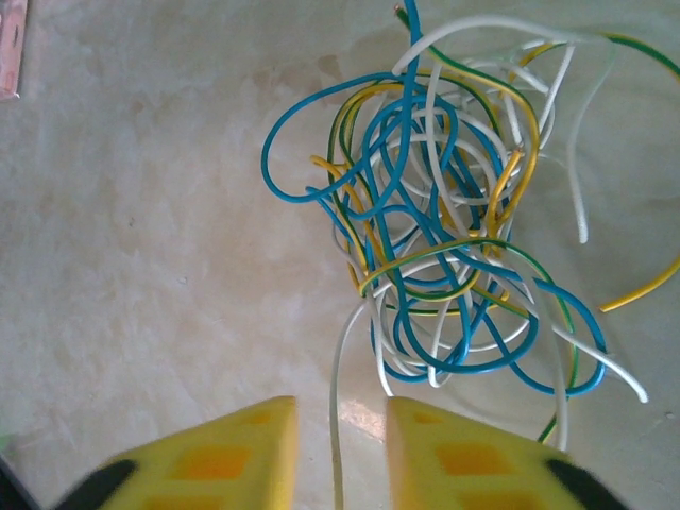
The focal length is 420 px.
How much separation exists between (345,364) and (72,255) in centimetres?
21.4

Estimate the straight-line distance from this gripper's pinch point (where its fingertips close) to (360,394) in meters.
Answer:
0.057

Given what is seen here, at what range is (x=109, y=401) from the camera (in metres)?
0.235

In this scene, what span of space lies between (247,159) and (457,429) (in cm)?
14.9

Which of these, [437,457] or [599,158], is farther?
[599,158]

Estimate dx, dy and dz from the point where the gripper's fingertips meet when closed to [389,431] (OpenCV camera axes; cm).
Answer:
(1.0, 0.1, -0.5)

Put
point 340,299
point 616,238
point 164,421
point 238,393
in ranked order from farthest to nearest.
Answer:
point 164,421 > point 238,393 > point 340,299 > point 616,238

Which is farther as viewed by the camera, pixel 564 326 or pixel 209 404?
pixel 209 404

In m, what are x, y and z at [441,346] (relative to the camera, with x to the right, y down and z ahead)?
(0.032, 0.028, 0.133)

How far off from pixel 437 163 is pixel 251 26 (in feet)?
0.450

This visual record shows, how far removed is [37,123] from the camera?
309 millimetres

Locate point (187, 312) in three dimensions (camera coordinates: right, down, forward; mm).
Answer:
(-74, 26, 202)

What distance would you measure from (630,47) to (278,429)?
0.129 meters

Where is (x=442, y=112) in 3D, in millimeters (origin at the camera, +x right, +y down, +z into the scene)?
(26, -38, 108)

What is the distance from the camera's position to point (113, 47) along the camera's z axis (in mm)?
256

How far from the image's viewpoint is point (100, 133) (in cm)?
25.8

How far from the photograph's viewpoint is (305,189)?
0.549ft

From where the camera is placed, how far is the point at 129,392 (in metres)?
0.225

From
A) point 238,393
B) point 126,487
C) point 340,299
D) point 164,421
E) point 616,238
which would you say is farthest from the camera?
point 164,421

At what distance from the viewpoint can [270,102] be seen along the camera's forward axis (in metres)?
0.181

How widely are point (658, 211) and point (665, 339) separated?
32 mm

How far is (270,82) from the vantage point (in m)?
0.182

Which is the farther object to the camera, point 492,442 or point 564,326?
point 564,326

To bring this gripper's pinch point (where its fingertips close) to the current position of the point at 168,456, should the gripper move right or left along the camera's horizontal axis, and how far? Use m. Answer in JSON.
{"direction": "left", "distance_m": 0.028}

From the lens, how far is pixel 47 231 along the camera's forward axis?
29.0cm

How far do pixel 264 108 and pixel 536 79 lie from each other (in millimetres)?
110

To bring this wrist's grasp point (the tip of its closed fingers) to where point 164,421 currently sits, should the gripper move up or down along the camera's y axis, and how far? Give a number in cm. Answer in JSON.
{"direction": "down", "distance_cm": 4.5}
